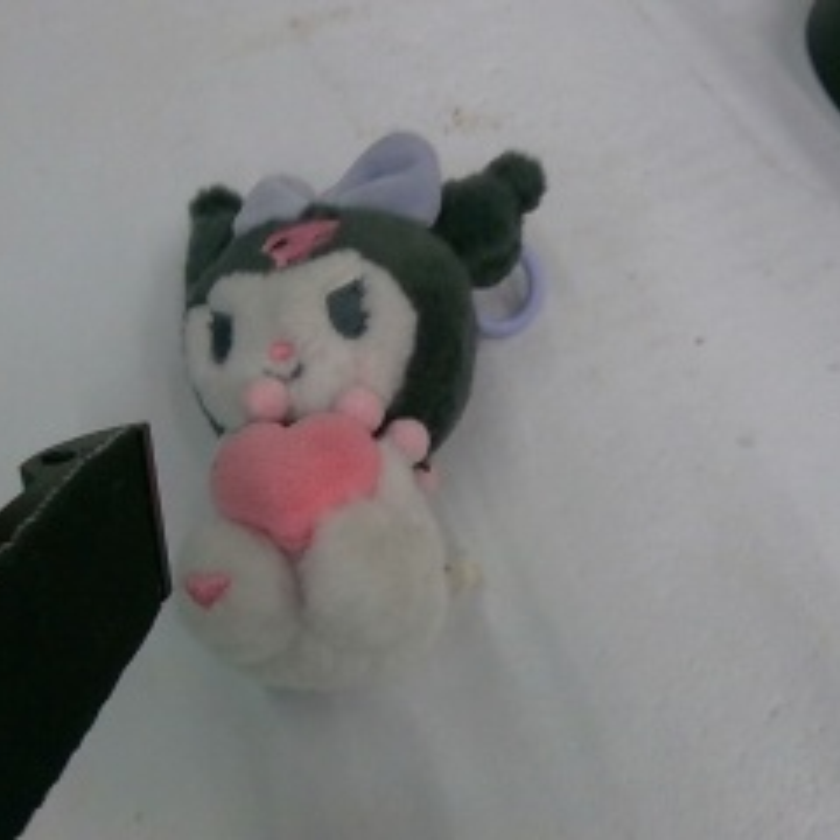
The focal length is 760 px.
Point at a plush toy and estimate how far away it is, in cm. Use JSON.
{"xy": [334, 274], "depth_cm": 15.0}
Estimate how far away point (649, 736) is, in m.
0.16
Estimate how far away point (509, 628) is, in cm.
17.3
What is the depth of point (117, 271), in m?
0.22
